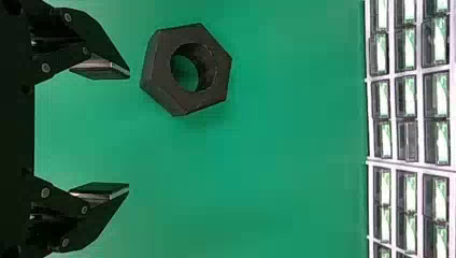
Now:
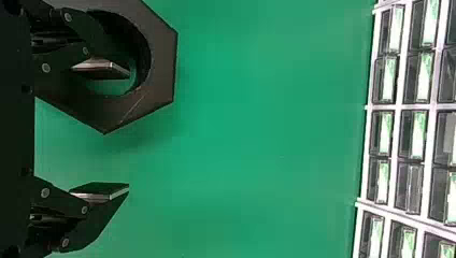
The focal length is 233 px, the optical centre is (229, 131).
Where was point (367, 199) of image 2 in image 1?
[375, 156]
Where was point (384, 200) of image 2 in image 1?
[389, 155]
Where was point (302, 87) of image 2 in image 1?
[308, 70]
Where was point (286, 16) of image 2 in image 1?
[289, 16]
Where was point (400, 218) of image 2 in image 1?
[403, 167]
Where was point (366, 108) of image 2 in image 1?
[365, 80]
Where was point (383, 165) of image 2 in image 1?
[384, 126]
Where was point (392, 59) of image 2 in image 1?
[381, 36]
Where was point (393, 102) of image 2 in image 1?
[386, 73]
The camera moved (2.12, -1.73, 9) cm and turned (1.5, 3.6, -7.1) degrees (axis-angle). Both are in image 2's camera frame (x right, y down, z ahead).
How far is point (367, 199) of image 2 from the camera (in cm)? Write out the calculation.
In image 1: (375, 156)
Lens distortion: small
With the camera's turn undone = (375, 156) rotated by (-1.5, -3.6, 7.1) degrees = (352, 178)
Disparity in y = 178 - 199 = -21 px
Pixels from centre = 178 - 131 = 47 px
Depth = (focal length * move down - pixels from centre * move ahead) / disparity = (233 * (-1.73) - 47 * 9) / (-21) = (-403.09 - 423) / (-21) = -826.09 / (-21) = 39.3 cm
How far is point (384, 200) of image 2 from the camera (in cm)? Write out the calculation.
In image 1: (389, 155)
Lens distortion: small
With the camera's turn undone = (389, 155) rotated by (-1.5, -3.6, 7.1) degrees = (365, 178)
Disparity in y = 178 - 200 = -22 px
Pixels from centre = 178 - 131 = 47 px
Depth = (focal length * move down - pixels from centre * move ahead) / disparity = (233 * (-1.73) - 47 * 9) / (-22) = (-403.09 - 423) / (-22) = -826.09 / (-22) = 37.5 cm
